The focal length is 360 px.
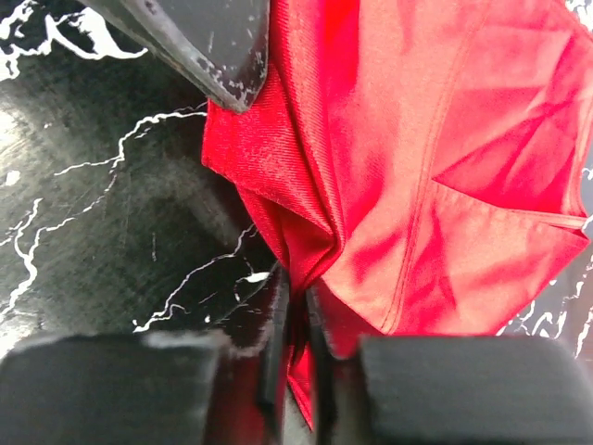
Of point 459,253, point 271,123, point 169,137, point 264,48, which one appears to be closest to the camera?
point 264,48

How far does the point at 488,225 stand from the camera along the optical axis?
0.206 m

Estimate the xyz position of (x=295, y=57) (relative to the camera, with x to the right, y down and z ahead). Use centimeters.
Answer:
(-0.1, -4.2, 8.9)

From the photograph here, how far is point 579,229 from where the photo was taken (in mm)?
244

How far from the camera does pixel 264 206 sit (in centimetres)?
12.1

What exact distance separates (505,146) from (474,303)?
0.320 feet

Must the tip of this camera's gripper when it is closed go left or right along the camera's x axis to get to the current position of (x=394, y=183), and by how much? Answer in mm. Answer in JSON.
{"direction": "right", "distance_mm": 47}

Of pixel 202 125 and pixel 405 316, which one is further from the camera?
pixel 405 316

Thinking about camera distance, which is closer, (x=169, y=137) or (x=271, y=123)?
(x=271, y=123)

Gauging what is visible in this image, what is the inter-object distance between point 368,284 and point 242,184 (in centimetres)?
8.6

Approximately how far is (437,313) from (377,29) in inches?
5.75

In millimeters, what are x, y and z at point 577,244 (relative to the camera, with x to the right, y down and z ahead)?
(182, 12, 236)

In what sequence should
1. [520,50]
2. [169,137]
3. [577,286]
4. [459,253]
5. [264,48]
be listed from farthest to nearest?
1. [577,286]
2. [520,50]
3. [459,253]
4. [169,137]
5. [264,48]

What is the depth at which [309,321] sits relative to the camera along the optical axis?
9.7 centimetres

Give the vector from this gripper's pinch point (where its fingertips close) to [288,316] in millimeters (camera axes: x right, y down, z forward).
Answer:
(-2, 10, -32)

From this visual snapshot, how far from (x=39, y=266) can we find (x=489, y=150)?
226 mm

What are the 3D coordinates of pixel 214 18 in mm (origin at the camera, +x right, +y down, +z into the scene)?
(-15, -35, 61)

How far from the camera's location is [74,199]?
11.6 centimetres

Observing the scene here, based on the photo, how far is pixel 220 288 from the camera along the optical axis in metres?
0.142

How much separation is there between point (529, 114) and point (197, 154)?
0.701 feet

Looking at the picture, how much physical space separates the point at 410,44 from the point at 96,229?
16.3 cm

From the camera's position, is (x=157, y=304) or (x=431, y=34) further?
(x=431, y=34)

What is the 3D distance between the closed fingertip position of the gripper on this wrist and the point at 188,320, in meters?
0.045

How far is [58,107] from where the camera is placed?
0.113 metres

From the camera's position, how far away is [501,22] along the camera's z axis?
0.696 ft

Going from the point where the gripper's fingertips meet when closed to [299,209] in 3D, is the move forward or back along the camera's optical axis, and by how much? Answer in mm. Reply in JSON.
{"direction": "back", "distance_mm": 36}

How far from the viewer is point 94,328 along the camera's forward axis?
121 millimetres
